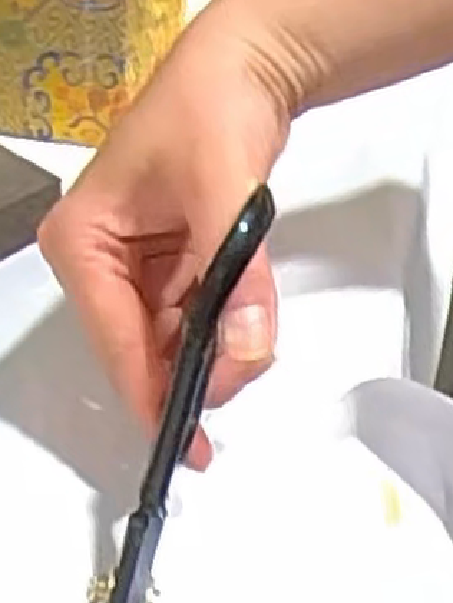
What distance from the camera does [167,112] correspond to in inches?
13.52

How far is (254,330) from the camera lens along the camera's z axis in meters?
0.307

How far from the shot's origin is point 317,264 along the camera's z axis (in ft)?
1.532

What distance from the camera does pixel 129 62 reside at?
0.513 metres

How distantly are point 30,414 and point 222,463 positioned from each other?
0.233 ft

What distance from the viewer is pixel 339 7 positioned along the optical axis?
368 mm

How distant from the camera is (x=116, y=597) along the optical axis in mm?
293

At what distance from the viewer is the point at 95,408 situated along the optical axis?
15.33 inches

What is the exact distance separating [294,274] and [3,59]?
0.174 metres

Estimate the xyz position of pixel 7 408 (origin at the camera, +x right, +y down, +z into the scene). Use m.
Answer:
(-0.079, 0.038, 0.386)

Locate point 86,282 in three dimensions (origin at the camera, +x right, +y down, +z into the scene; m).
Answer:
(-0.044, -0.006, 0.343)

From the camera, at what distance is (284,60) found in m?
0.368

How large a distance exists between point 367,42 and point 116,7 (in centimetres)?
15.5

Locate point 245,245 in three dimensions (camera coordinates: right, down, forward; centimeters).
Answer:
(0.5, -1.5, 30.8)

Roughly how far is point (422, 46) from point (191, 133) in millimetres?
98

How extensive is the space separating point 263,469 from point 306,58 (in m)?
0.138

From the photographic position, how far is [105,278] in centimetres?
34.3
